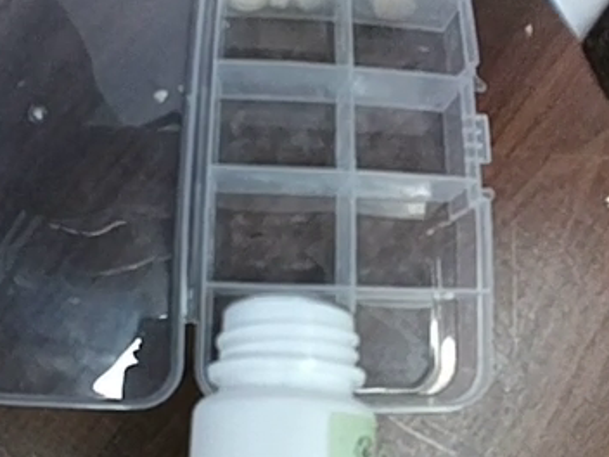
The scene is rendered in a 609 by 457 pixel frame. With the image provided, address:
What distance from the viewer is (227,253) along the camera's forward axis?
13.8 centimetres

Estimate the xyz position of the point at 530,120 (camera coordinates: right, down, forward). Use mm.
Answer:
(63, -31, 155)

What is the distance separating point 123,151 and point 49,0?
0.175 feet

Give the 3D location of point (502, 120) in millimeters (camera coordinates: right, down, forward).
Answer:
(55, -30, 153)

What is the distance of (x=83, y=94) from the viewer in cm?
14.2

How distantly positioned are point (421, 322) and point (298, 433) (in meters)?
0.070

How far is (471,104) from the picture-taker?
0.445 ft

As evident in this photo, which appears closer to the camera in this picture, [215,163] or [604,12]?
[604,12]

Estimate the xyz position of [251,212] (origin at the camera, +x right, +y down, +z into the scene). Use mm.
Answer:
(-13, -4, 140)

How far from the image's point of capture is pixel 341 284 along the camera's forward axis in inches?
5.38

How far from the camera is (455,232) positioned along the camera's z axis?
0.144 meters

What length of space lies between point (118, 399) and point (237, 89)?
0.081 meters

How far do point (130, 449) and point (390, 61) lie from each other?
119 millimetres

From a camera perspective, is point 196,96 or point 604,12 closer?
point 604,12

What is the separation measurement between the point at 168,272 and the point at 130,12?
73mm

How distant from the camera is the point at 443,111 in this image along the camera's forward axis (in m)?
0.148

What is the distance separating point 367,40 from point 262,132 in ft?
0.129

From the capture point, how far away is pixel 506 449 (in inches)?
5.37

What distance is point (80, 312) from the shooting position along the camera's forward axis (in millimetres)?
132

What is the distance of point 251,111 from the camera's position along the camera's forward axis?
14.5 cm
